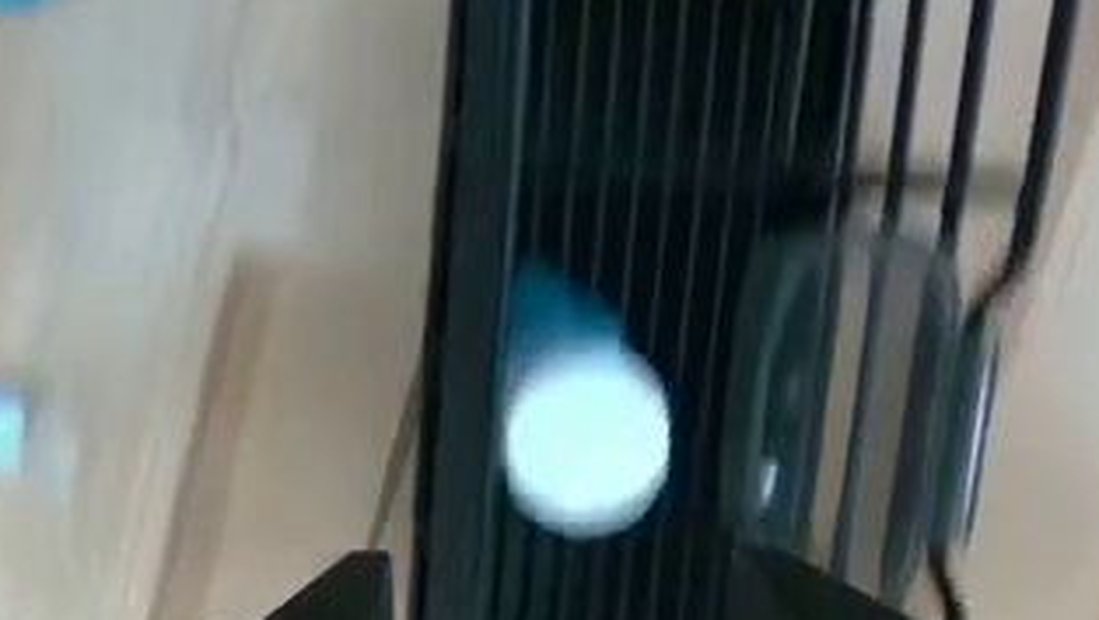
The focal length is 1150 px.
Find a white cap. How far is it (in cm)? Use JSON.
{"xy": [579, 439], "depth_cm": 15.3}
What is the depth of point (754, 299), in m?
0.247
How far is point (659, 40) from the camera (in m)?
0.239
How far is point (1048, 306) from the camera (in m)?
0.260
